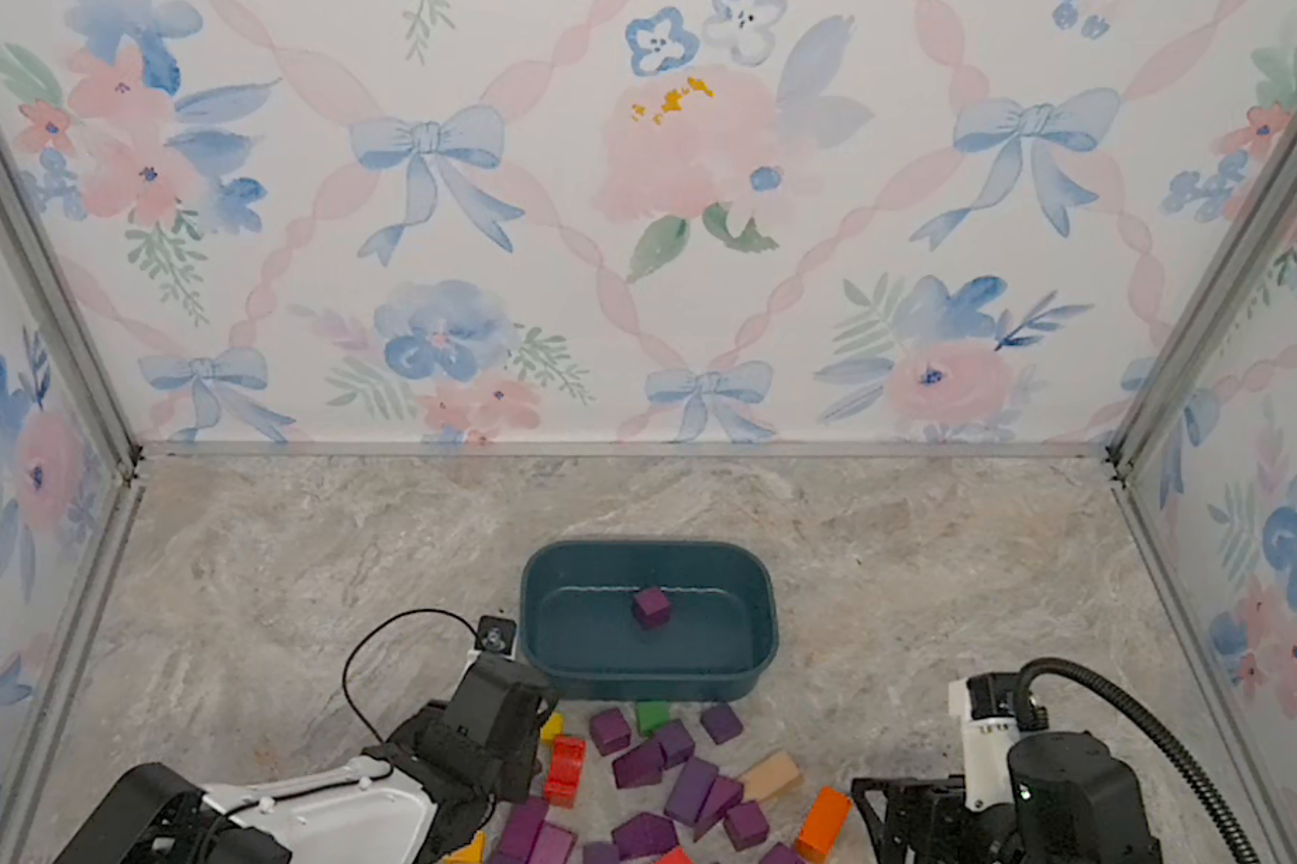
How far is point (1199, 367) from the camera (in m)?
1.13
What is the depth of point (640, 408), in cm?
122.4
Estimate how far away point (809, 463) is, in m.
1.22
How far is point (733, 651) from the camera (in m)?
1.05
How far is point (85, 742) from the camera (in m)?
1.00
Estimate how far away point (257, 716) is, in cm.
101.4
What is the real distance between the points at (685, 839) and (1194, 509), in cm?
69.0
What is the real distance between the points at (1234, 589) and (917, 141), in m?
0.56
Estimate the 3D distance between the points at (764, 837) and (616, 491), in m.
0.44
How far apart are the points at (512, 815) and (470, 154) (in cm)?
61.3
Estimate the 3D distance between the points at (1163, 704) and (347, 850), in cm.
84.7
